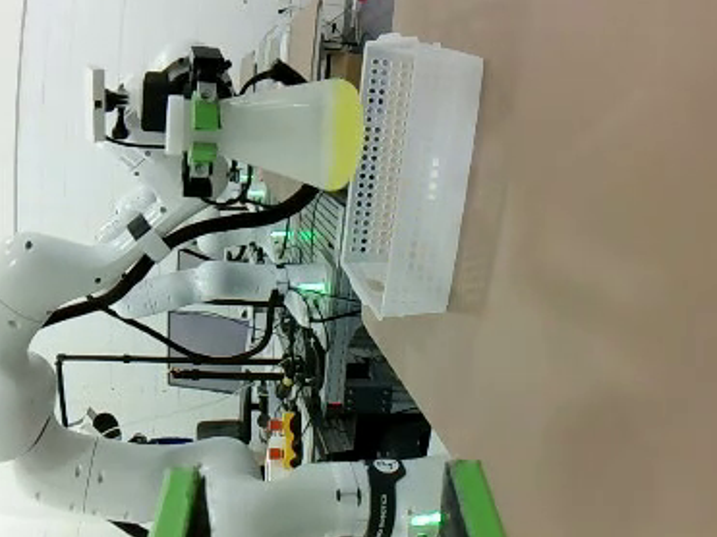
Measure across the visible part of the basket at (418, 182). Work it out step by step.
True size ≈ 27.6 cm
Opposite edges: (391, 315), (428, 43)
Size in pixels = √((428 − 391)² + (315 − 43)²) = 275 px
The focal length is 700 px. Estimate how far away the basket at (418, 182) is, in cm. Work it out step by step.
Depth = focal length × true size / size in pixels = 700 × 27.6 / 275 = 70.3 cm
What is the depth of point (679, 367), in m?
0.36
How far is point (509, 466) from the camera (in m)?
0.57
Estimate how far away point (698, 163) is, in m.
0.34
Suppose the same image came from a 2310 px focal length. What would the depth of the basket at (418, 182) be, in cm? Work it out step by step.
Depth = focal length × true size / size in pixels = 2310 × 27.6 / 275 = 231.8 cm
